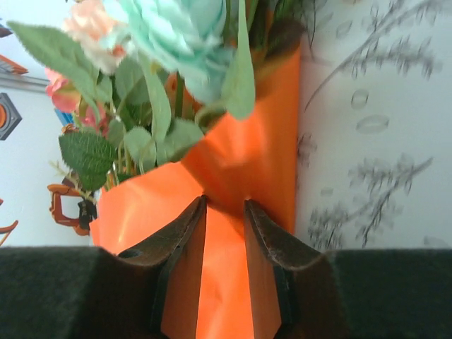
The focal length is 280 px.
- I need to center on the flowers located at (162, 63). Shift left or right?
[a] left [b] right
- [a]
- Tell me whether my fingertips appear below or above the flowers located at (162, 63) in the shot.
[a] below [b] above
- [a]
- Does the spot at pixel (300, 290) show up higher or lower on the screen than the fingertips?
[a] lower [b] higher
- [a]
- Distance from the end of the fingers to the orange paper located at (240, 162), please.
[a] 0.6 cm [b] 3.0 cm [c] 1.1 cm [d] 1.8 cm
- [b]
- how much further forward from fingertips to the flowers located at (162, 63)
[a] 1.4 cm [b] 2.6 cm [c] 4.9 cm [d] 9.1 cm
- [b]
